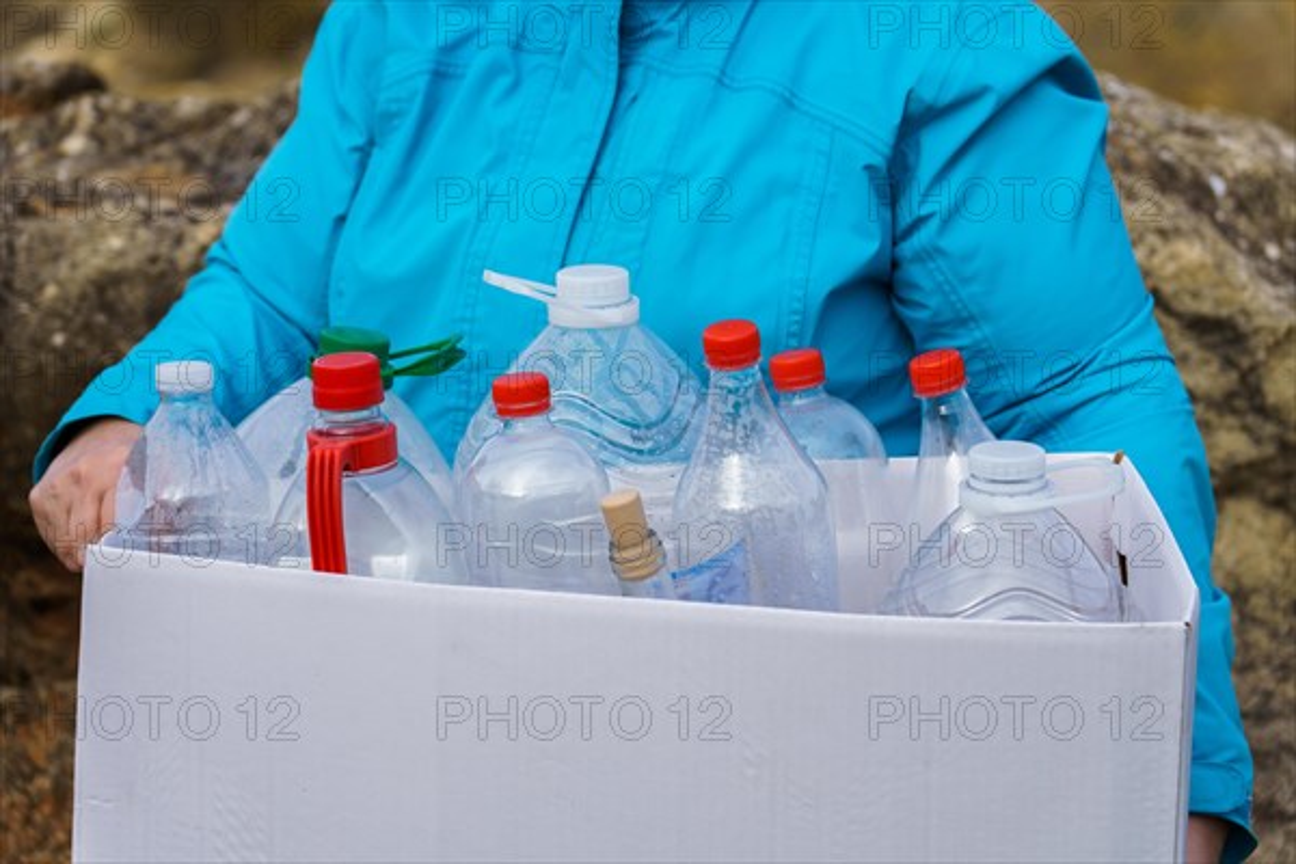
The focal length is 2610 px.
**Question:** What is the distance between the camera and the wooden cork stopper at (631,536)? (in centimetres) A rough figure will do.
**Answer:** In camera coordinates, the wooden cork stopper at (631,536) has a depth of 136 centimetres.

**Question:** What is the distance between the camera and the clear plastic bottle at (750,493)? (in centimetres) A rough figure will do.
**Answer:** In camera coordinates, the clear plastic bottle at (750,493) has a depth of 146 centimetres.

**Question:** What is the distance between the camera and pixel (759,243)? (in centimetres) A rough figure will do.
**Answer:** In camera coordinates, pixel (759,243) has a depth of 166 centimetres.

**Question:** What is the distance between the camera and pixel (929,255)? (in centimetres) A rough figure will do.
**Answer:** In camera coordinates, pixel (929,255) has a depth of 166 centimetres.

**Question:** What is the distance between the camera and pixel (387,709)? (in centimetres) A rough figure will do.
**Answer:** In camera coordinates, pixel (387,709) has a depth of 135 centimetres.

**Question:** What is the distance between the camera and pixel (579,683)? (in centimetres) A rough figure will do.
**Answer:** In camera coordinates, pixel (579,683) has a depth of 132 centimetres.

